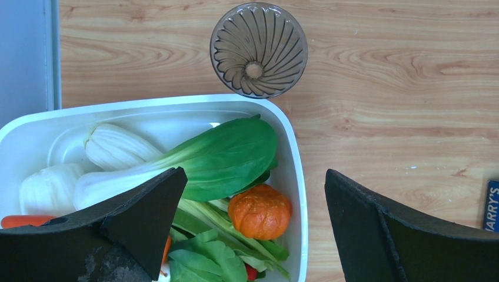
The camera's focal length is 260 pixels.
**Question:** How wide is the small orange pumpkin at (260, 208) where the fingers would close on it?
**Answer:** The small orange pumpkin at (260, 208) is approximately 2.9 in in width.

**Question:** Work out how far the white tray at (42, 137) is from the camera's viewpoint.
**Answer:** The z-distance from the camera to the white tray at (42, 137) is 12.6 in.

